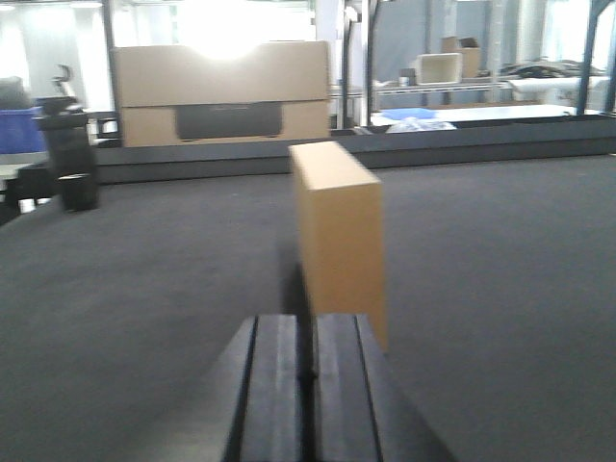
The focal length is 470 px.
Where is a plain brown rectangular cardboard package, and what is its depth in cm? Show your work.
Pixel: (161, 79)
Endpoints: (118, 97), (327, 88)
Apparent size = √((327 - 118)² + (97 - 88)²) = 209 px
Actual size ≈ 45.6 cm
Distance = focal length × actual size / apparent size = 470 × 45.6 / 209 = 102.5 cm
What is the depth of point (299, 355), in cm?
9.4
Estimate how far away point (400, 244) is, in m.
0.642
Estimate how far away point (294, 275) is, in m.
0.557
